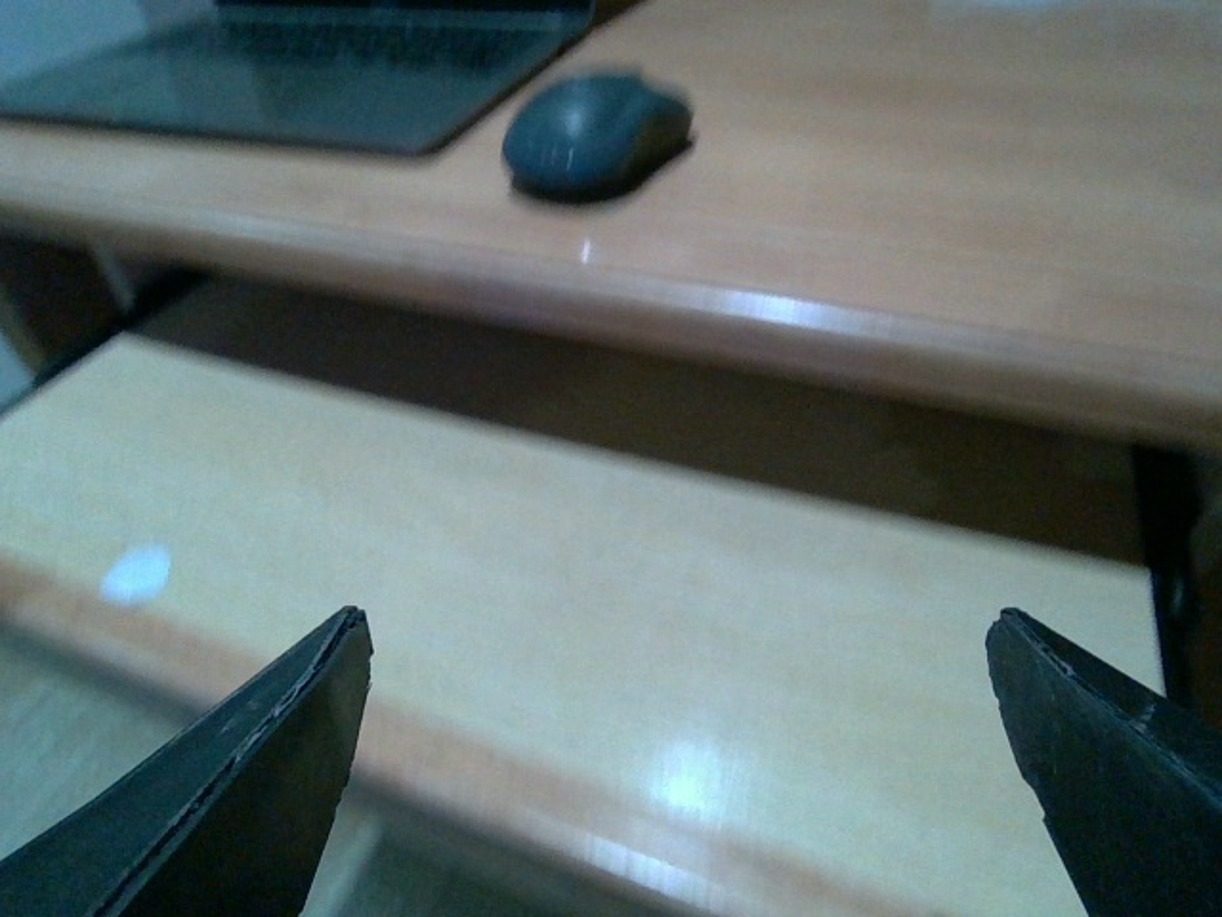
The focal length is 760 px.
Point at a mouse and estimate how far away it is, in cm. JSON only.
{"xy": [590, 136], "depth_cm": 30.1}
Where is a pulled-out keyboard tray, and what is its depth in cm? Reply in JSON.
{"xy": [575, 575], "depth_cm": 26.7}
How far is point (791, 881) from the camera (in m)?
0.187
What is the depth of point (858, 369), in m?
0.240
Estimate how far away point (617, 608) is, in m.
0.256
